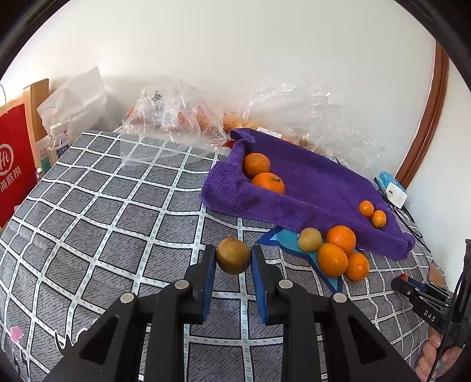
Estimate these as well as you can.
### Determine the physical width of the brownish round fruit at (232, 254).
0.9 inches

